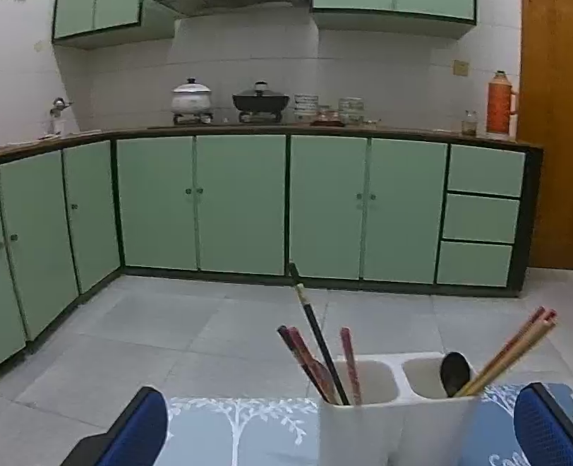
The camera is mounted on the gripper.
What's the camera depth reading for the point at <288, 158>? 1.98 meters
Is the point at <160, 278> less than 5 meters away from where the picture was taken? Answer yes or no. Yes
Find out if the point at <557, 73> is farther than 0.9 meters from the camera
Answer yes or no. Yes
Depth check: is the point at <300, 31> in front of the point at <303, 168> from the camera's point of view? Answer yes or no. No
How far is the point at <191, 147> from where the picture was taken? 2.05 meters
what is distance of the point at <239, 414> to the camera 0.48 meters
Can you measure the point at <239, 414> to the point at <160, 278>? 1.87 meters
